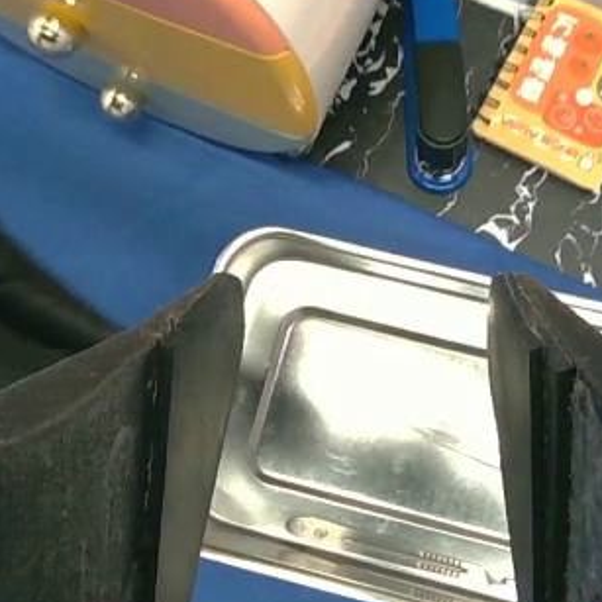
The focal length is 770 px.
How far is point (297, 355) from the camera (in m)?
0.419
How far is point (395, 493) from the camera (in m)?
0.399
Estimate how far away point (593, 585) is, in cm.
7.6
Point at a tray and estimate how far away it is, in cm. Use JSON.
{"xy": [357, 481], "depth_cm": 40.1}
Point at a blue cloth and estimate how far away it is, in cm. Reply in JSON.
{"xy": [126, 210], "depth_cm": 44.1}
